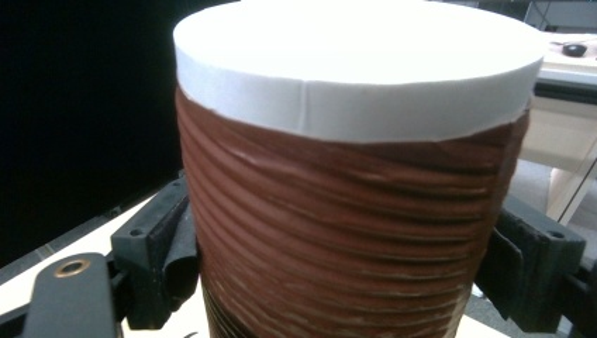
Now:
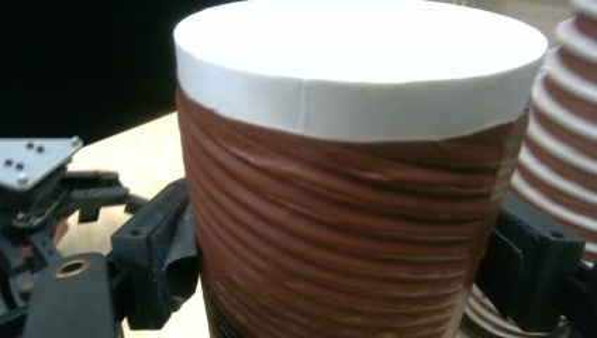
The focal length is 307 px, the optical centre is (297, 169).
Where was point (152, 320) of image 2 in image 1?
on the gripper
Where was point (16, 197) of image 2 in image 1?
out of view
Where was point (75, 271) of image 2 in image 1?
on the gripper
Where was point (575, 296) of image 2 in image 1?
on the gripper
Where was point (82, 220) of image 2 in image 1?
out of view
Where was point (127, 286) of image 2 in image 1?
on the gripper
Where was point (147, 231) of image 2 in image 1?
on the gripper
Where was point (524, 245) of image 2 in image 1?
on the gripper
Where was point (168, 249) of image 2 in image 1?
on the gripper
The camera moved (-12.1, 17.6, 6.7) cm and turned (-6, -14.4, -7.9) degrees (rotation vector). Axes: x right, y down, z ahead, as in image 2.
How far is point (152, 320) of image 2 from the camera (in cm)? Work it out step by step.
Match in image 1: it moves with the camera, so can't triangulate
Depth ~ 6.7 cm
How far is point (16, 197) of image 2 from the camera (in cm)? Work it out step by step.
Match in image 1: out of view, so can't triangulate
Depth ~ 22.0 cm
